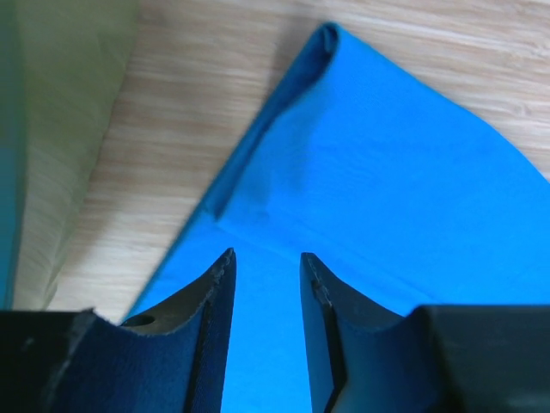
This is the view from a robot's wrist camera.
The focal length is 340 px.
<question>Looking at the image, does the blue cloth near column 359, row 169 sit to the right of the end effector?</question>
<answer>yes</answer>
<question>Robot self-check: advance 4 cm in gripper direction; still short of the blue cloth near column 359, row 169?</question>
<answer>yes</answer>
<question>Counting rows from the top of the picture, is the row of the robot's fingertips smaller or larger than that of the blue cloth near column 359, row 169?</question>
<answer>larger</answer>
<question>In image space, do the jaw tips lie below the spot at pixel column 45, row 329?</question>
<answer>no</answer>
